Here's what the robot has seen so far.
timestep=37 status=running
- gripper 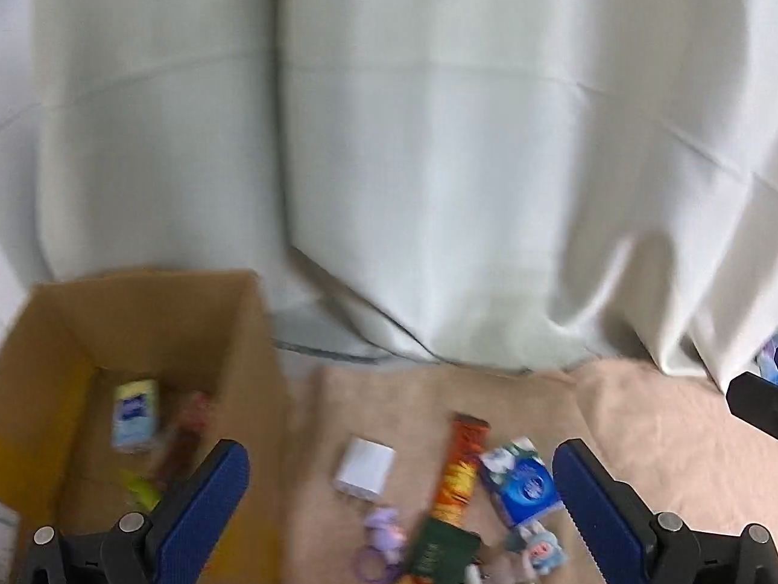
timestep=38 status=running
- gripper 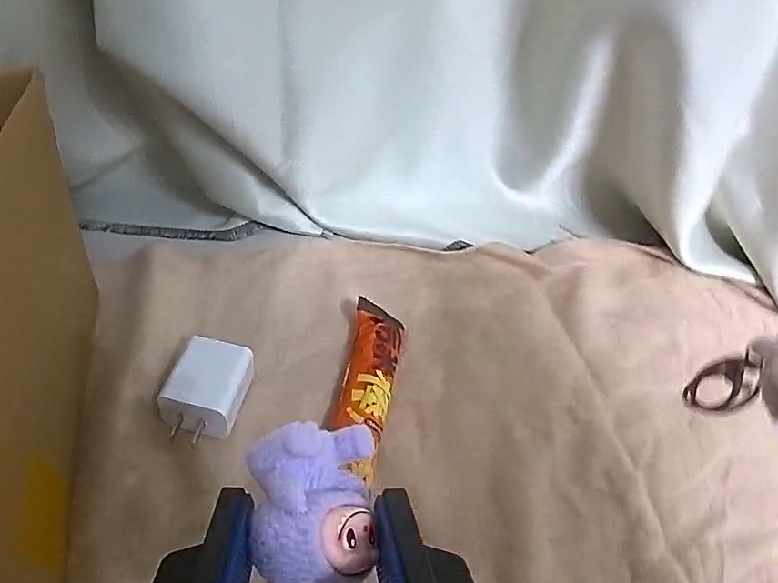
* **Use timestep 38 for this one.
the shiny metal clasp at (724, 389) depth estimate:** 31.0 cm
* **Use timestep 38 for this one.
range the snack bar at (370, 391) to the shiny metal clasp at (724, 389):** 25.8 cm
